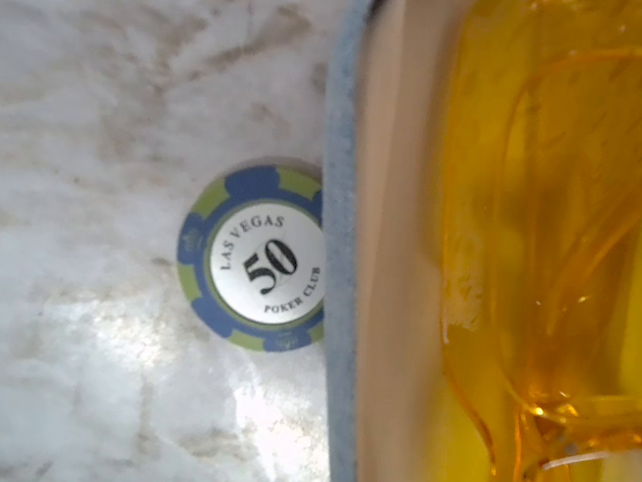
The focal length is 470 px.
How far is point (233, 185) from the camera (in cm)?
10.1
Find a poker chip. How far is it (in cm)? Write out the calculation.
Position in the image: (252, 241)
Opposite edges: (251, 166), (251, 348)
Apparent size = 348 - 166 = 182 px
Real size: about 4.0 cm
Depth = focal length * real size / apparent size = 470 * 4.0 / 182 = 10.3 cm
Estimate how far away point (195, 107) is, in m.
0.097
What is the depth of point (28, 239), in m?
0.103
